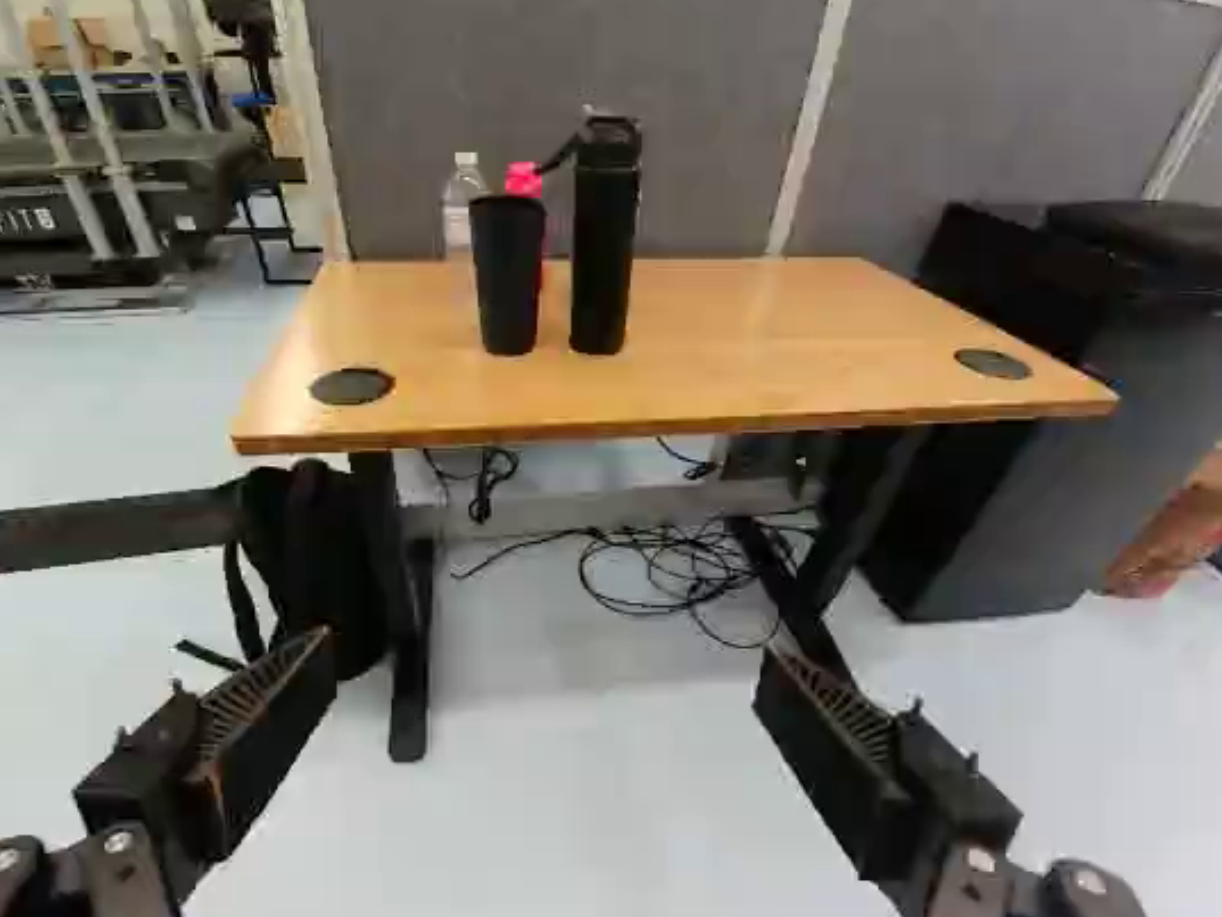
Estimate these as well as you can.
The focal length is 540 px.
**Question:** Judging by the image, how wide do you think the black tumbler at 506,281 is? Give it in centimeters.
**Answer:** 7.4 centimeters

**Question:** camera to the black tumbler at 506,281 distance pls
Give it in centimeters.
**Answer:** 63.1 centimeters

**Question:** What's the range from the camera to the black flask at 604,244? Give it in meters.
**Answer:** 0.615 meters

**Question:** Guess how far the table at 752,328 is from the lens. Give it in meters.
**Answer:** 0.788 meters

